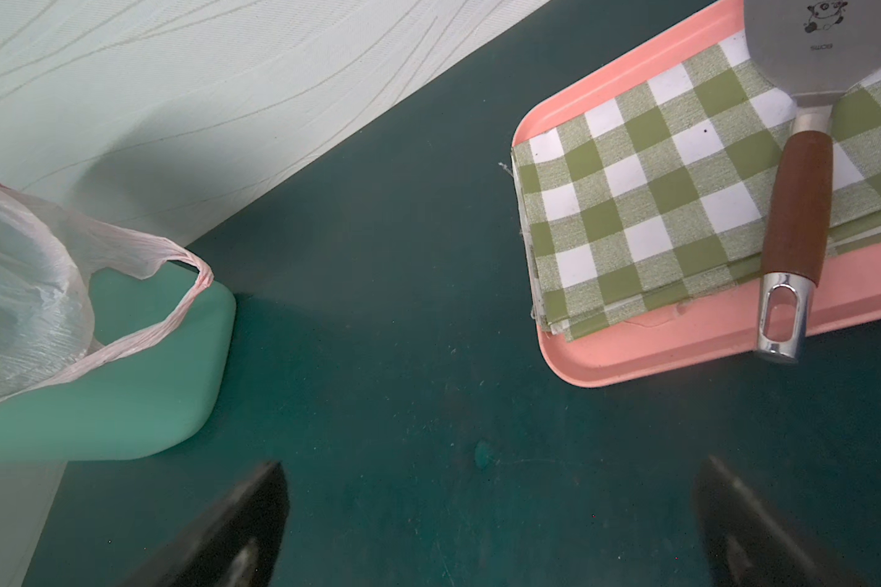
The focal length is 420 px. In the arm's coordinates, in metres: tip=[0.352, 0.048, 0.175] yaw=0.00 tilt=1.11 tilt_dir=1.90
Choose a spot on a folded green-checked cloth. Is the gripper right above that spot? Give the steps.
Folded green-checked cloth: pixel (649, 175)
Where the gripper would land: (660, 504)
Error right in the picture ≈ 0.033 m, after correcting for the viewing angle (in raw pixels, the point is left of the landing spot)
Error up in the picture ≈ 0.177 m
Picture right, in the arm's axes = (cos(yaw), sin(yaw)) = (cos(0.00), sin(0.00)) = (1.000, 0.000)
Picture up, in the arm's axes = (-sin(yaw), cos(yaw)) = (0.000, 1.000)
Move = error right × picture right + error up × picture up = 0.033 × (1.000, 0.000) + 0.177 × (0.000, 1.000) = (0.033, 0.177) m
New position = tip + move = (0.352, 0.048) + (0.033, 0.177) = (0.385, 0.225) m
Length of the move = √(0.033² + 0.177²) = 0.180 m
Lined up (within 0.02 m)? 0.180 ≥ 0.02, so no
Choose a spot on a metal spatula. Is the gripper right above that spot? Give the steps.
Metal spatula: pixel (796, 207)
Where the gripper would land: (660, 504)
Error right in the picture ≈ 0.095 m
Error up in the picture ≈ 0.115 m
Picture right, in the arm's axes = (cos(yaw), sin(yaw)) = (cos(0.00), sin(0.00)) = (1.000, 0.000)
Picture up, in the arm's axes = (-sin(yaw), cos(yaw)) = (0.000, 1.000)
Move = error right × picture right + error up × picture up = 0.095 × (1.000, 0.000) + 0.115 × (0.000, 1.000) = (0.095, 0.115) m
New position = tip + move = (0.352, 0.048) + (0.095, 0.115) = (0.447, 0.163) m
Length of the move = √(0.095² + 0.115²) = 0.149 m
Lined up (within 0.02 m)? 0.149 ≥ 0.02, so no
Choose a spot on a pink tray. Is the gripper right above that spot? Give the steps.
Pink tray: pixel (841, 297)
Where the gripper would land: (660, 504)
Error right in the picture ≈ 0.101 m
Error up in the picture ≈ 0.077 m
Picture right, in the arm's axes = (cos(yaw), sin(yaw)) = (cos(0.00), sin(0.00)) = (1.000, 0.000)
Picture up, in the arm's axes = (-sin(yaw), cos(yaw)) = (0.000, 1.000)
Move = error right × picture right + error up × picture up = 0.101 × (1.000, 0.000) + 0.077 × (0.000, 1.000) = (0.101, 0.077) m
New position = tip + move = (0.352, 0.048) + (0.101, 0.077) = (0.453, 0.125) m
Length of the move = √(0.101² + 0.077²) = 0.127 m
Lined up (within 0.02 m)? 0.127 ≥ 0.02, so no
